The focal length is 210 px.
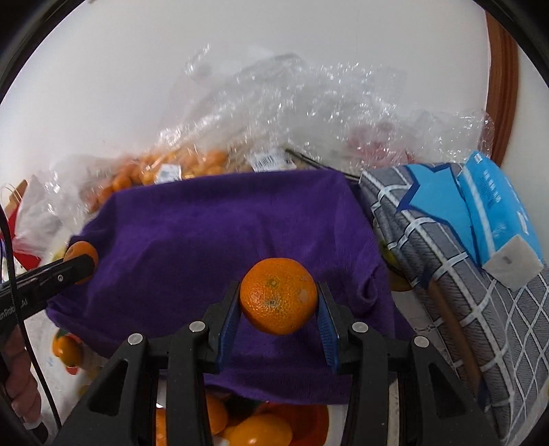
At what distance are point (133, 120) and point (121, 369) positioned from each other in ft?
1.47

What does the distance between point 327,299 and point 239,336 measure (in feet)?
0.28

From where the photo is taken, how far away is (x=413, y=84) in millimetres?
246

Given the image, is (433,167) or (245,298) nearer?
(245,298)

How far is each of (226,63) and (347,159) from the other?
0.25 metres

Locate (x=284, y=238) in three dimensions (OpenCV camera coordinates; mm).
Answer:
(5, 4, 204)

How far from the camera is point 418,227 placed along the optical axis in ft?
0.46

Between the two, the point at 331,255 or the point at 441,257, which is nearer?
the point at 441,257

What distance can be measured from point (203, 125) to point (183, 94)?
8.1 centimetres

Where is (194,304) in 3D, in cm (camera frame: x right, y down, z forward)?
(-7.2, 6.1, 16.3)

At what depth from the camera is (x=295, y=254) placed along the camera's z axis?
190 millimetres

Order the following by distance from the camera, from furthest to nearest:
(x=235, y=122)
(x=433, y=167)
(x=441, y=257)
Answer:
(x=235, y=122) > (x=433, y=167) > (x=441, y=257)

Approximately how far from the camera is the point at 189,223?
232 mm

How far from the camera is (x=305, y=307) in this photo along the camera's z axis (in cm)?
9.6

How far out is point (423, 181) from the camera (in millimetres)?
186

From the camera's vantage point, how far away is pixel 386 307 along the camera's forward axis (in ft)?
0.39

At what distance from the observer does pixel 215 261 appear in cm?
19.3

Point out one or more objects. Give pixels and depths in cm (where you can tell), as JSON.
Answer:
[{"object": "blue tissue pack", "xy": [498, 213]}, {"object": "towel", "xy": [220, 240], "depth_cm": 21.1}]
